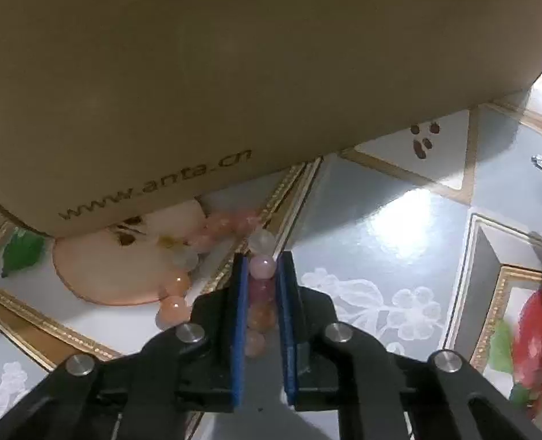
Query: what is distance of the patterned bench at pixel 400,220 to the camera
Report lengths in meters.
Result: 0.140
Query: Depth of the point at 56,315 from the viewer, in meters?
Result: 0.120
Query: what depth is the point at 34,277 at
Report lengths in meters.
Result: 0.125
